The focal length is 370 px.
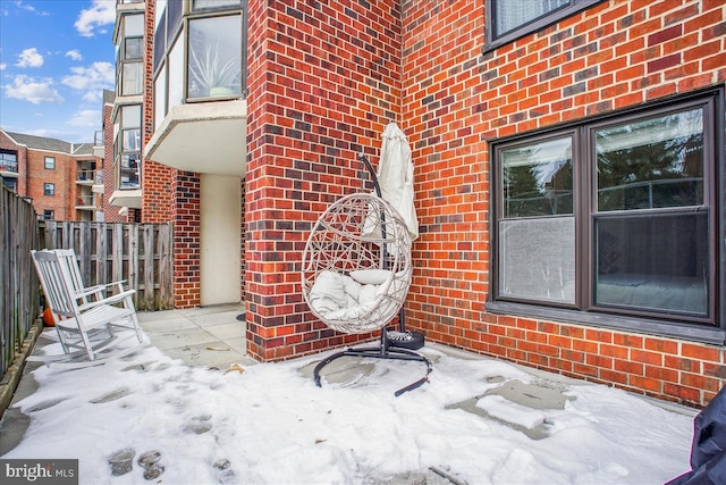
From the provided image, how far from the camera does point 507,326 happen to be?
2.93 metres

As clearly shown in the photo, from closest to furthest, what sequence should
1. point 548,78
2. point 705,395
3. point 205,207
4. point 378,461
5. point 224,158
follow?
1. point 378,461
2. point 705,395
3. point 548,78
4. point 224,158
5. point 205,207

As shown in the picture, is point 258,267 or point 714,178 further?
point 258,267

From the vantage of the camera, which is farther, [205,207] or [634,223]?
[205,207]

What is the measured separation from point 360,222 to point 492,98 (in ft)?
5.36

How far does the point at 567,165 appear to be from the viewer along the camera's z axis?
8.82 ft

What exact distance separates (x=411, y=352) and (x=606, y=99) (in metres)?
2.19

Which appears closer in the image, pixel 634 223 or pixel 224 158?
pixel 634 223

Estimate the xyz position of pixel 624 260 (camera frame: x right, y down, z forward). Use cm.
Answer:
(172, 12, 241)

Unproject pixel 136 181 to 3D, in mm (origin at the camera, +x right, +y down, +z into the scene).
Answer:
(-5731, -1551, 9289)

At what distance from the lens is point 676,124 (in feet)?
7.23

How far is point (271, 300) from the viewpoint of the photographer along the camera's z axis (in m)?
2.93

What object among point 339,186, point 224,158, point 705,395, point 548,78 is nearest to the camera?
point 705,395

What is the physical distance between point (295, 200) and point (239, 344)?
1.54 metres

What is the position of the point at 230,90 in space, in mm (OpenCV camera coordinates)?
(-1375, -1582, 3816)

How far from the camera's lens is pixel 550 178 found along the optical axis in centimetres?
278

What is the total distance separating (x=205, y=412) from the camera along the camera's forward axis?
2.04 meters

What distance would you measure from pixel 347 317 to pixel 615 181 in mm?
1994

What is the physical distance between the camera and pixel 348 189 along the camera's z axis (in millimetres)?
3436

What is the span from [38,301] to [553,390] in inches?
221

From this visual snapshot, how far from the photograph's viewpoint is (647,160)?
2.30m

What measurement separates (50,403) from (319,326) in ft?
5.91

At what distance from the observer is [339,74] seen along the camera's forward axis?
11.1ft
